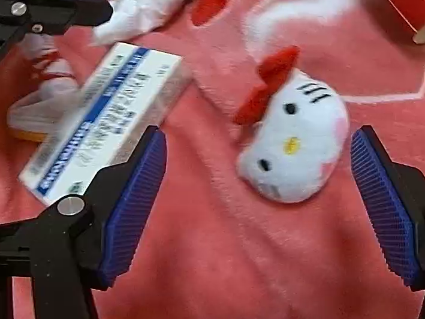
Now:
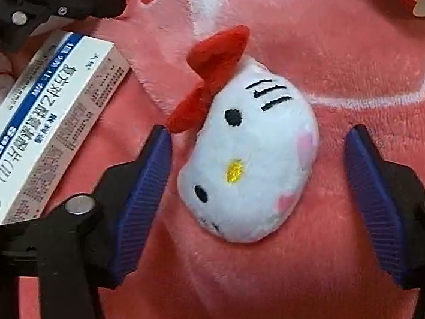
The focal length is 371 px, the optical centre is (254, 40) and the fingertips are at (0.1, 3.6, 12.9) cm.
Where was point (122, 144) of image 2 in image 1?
[185, 138]
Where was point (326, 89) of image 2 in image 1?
[352, 91]
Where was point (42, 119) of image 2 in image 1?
[120, 115]
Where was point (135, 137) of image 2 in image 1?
[197, 131]
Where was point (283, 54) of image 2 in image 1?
[319, 67]
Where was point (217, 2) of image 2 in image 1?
[267, 28]
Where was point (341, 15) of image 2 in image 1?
[362, 40]
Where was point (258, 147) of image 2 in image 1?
[308, 129]
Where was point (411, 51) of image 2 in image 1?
[411, 67]
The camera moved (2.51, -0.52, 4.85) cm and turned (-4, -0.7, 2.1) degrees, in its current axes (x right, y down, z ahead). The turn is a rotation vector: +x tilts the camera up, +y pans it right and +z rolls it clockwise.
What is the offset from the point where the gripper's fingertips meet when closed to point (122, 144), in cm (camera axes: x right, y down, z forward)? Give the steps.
Match in image 1: (185, 138)
Lens distortion: too large to triangulate
Depth by eye ~ 15.1 cm
Right of the camera ~ -5.8 cm
Down from the camera ~ 4.6 cm
Offset = (right, down, depth) - fingertips = (-5.8, 4.6, 15.1) - (0.1, 3.6, 12.9) = (-5.9, 1.0, 2.2) cm
Is that point where the fingertips would close? no
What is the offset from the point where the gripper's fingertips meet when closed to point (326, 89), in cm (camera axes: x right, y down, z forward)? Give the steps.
Match in image 1: (352, 91)
Lens distortion: small
Corrected for the turn = (352, 91) rotated by (4, 0.7, -2.1) degrees = (358, 61)
Disparity in x = 358 - 326 = 32 px
Pixels from centre = 358 - 254 = 104 px
Depth = (focal length * move right - pixels from centre * move ahead) / disparity = (371 * 2.51 - 104 * 4.85) / 32 = (931.21 - 504.4) / 32 = 426.81 / 32 = 13.3 cm
Right of the camera = (x - centre x) * depth / focal length = (326 - 254) * 13.3 / 371 = 2.6 cm
Down from the camera = (y - centre y) * depth / focal length = (89 - 40) * 13.3 / 371 = 1.8 cm
Offset = (right, down, depth) - fingertips = (2.6, 1.8, 13.3) - (0.1, 3.6, 12.9) = (2.5, -1.8, 0.4) cm
Is that point where the fingertips would close? maybe
